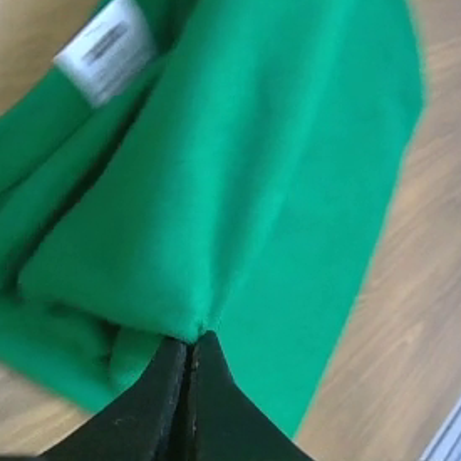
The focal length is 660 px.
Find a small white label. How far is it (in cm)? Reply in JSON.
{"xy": [108, 54], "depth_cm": 22.1}
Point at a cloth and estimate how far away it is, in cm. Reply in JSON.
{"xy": [272, 96], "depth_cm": 24.8}
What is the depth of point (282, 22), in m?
0.251
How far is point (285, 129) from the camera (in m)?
0.251
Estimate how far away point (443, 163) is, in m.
0.499
